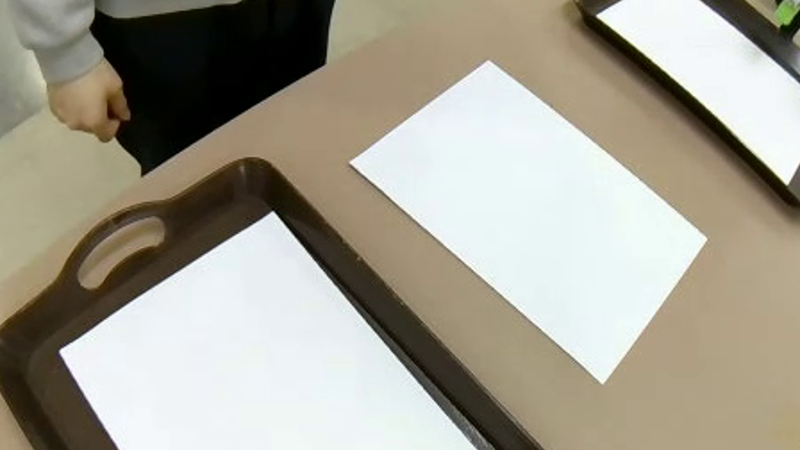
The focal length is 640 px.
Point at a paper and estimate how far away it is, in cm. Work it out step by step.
Location: (518, 193)
Opposite edges: (423, 109), (654, 311)
Size in pixels = √((654 - 423)² + (311 - 109)²) = 307 px
True size ≈ 29.2 cm
Depth = focal length · true size / size in pixels = 640 · 29.2 / 307 = 60.9 cm
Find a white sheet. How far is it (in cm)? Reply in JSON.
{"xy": [709, 56], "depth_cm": 73.3}
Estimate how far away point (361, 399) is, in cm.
48.0
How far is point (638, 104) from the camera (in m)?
0.673
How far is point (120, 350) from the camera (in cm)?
45.3
